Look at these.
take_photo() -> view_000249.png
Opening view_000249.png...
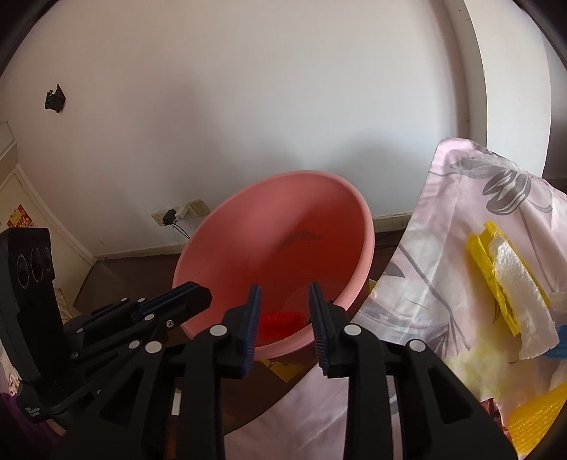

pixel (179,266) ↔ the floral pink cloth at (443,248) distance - 27.8 cm.
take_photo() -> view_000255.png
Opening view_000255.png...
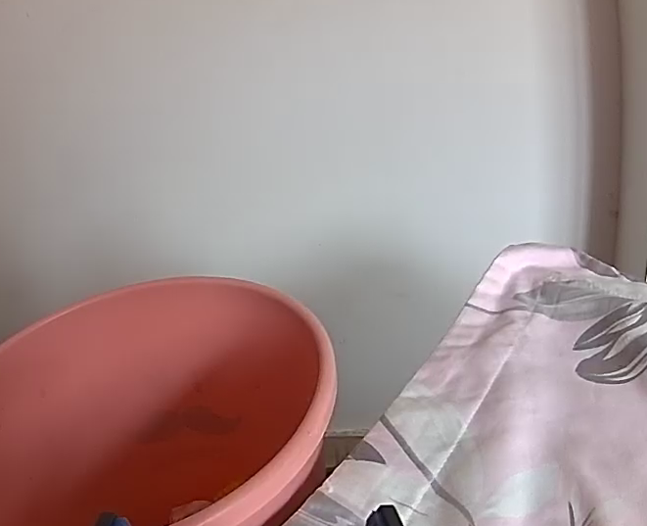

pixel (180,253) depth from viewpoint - 76.3 cm.
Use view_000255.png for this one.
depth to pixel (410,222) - 72.5 cm.
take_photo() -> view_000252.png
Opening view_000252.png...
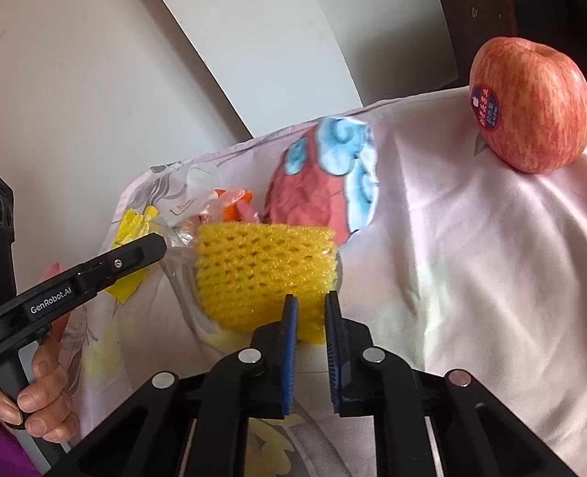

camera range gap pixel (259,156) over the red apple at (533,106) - 16.1 cm.
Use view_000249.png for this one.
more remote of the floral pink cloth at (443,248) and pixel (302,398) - The floral pink cloth at (443,248).
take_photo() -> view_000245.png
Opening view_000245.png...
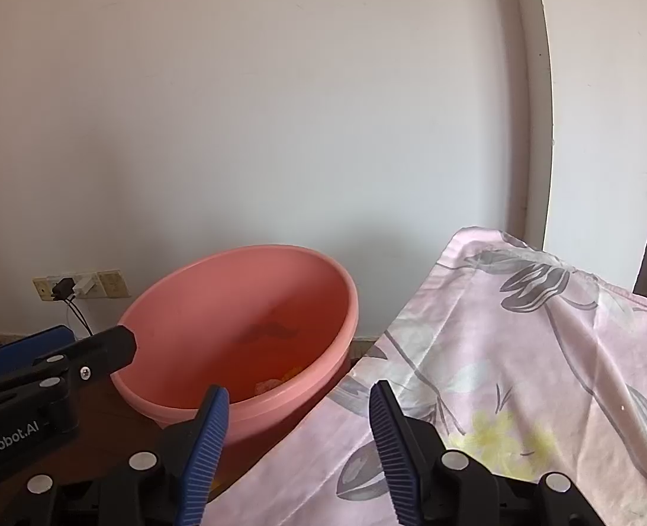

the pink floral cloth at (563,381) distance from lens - 22.0 cm.
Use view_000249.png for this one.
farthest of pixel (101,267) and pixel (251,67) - Pixel (101,267).
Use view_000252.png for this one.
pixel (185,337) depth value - 17.0 cm.
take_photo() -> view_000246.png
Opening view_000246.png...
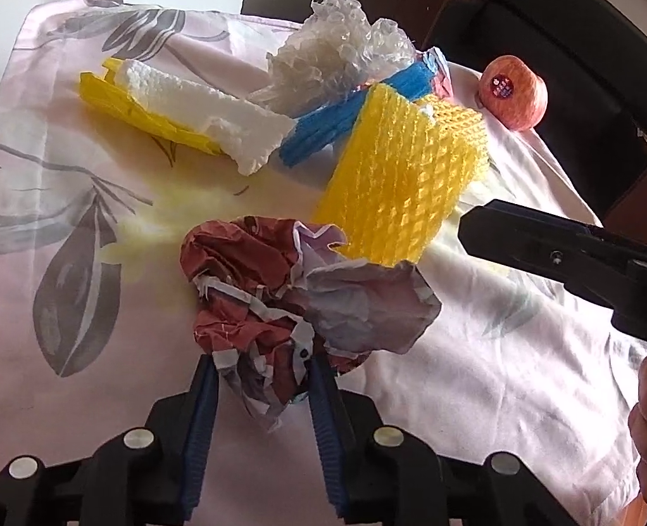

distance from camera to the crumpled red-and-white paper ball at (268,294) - 12.8 cm.
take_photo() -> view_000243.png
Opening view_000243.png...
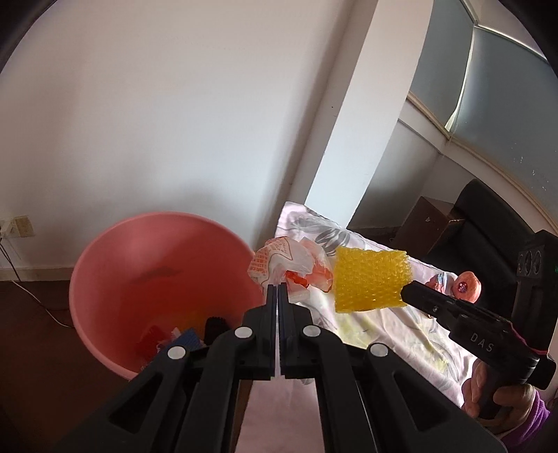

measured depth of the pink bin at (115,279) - 23.4 cm.
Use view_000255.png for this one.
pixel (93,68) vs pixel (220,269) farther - Pixel (220,269).
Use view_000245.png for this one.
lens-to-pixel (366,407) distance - 22.8 cm.
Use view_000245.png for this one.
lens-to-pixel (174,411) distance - 20.8 cm.
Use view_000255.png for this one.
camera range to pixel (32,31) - 63.1 cm.
